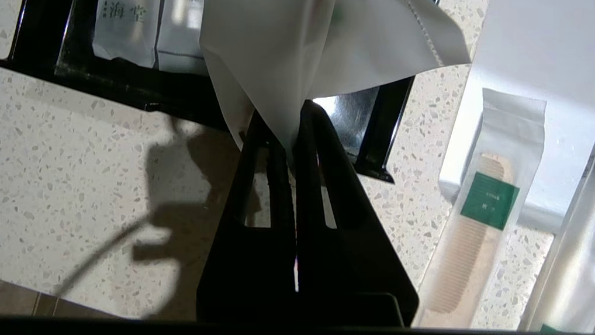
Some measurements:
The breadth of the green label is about 0.028 m.
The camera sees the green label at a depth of 0.231 m.
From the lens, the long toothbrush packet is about 0.223 m away.
